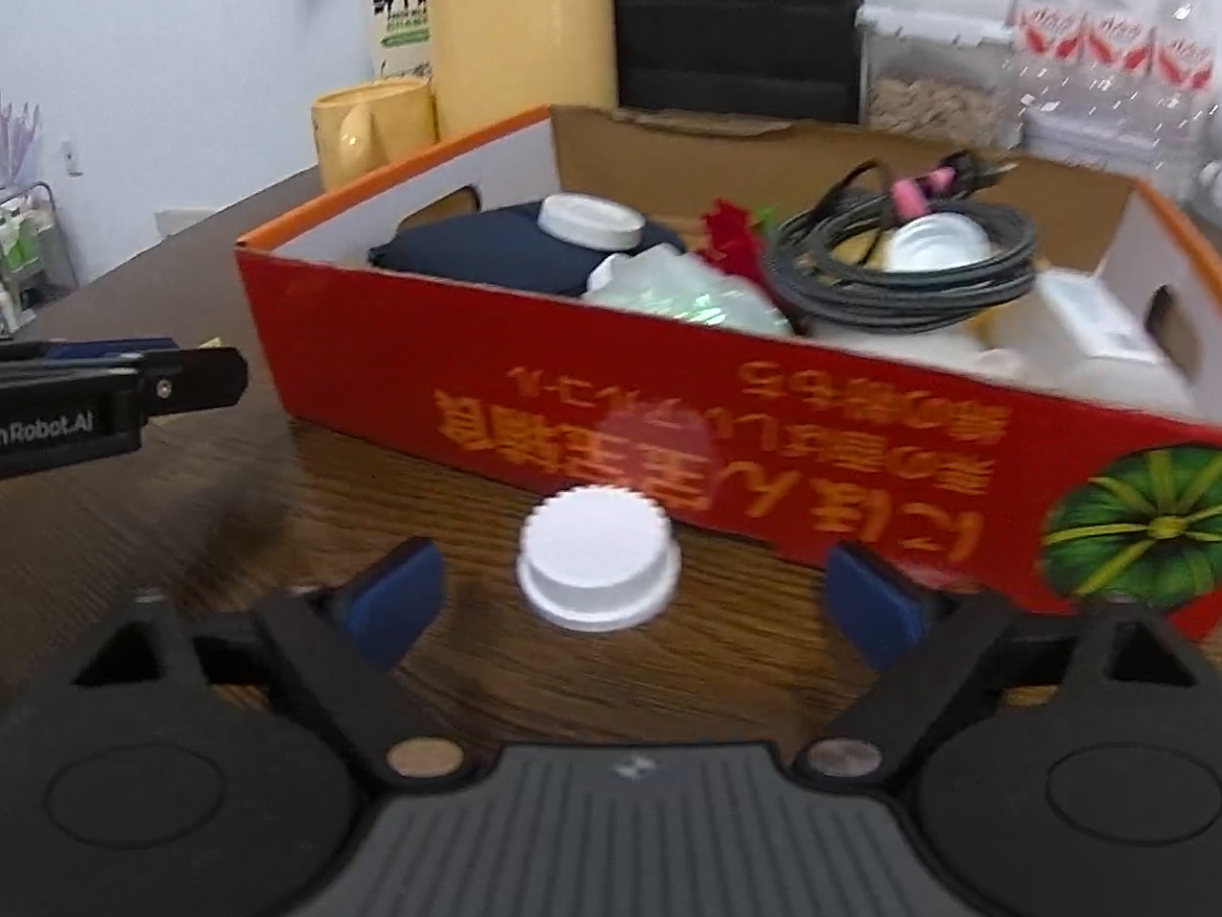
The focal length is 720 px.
1. For the slowest grab of the box at [1045, 499], should the gripper parked at the left or right edge of the picture be used?
Left
2. Which side edge of the frame is the box at [1045, 499] farthest from: right or left?
Left
